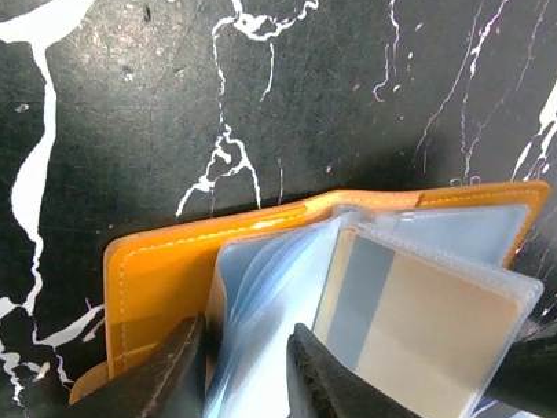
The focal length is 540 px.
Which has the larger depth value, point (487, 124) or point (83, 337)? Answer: point (487, 124)
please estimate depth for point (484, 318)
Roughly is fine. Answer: 141 millimetres
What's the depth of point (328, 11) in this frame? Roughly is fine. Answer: 129 millimetres
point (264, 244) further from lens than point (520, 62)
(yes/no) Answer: no
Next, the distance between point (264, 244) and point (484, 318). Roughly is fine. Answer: 61 millimetres
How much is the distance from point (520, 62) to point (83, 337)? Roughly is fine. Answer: 163 millimetres
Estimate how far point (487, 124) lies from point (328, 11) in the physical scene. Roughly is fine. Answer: 93 millimetres
